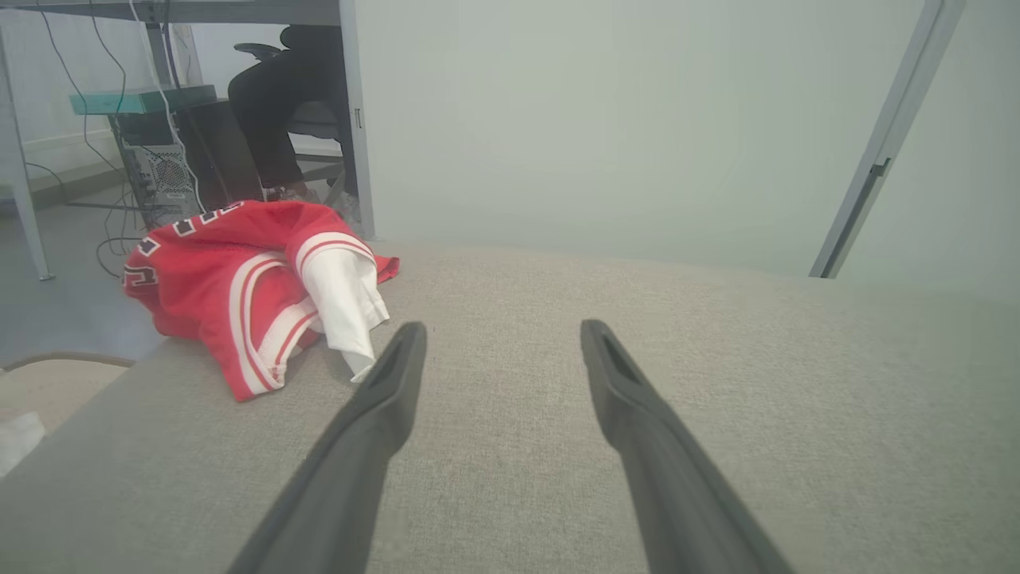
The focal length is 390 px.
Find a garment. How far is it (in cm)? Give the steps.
Location: (231, 288)
Edges: (249, 200), (279, 389)
Span in pixels = √((279 - 249)² + (389 - 200)²) = 191 px
Physical span ≈ 14.9 cm
Depth = focal length · physical span / span in pixels = 390 · 14.9 / 191 = 30.4 cm
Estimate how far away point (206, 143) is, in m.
1.219
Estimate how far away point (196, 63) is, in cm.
265.0
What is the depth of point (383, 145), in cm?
80.0
